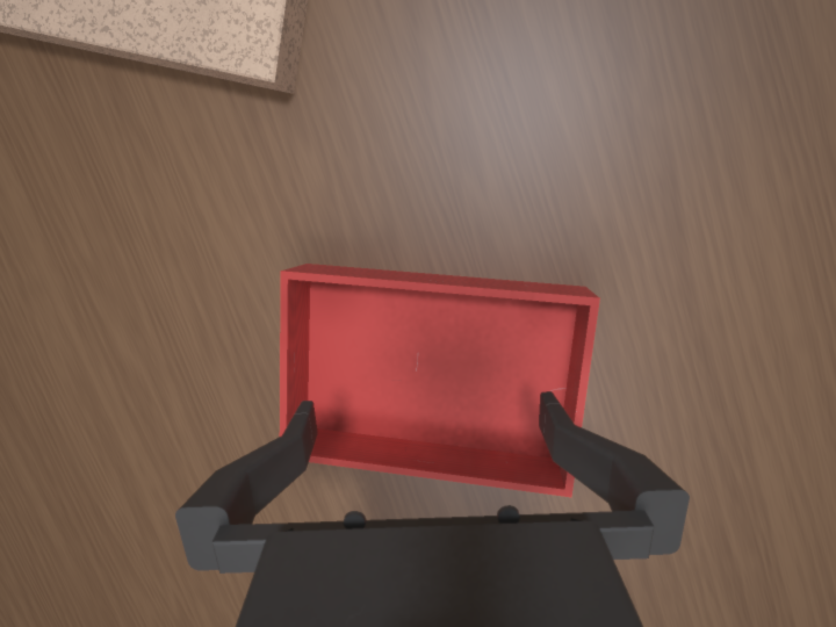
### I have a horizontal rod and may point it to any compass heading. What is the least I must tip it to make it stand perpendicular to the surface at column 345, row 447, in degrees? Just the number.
0

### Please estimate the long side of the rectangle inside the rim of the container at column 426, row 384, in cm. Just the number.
11.4

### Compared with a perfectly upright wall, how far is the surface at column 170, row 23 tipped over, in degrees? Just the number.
90

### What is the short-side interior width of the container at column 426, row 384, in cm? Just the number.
7.4

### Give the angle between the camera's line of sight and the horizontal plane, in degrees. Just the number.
76

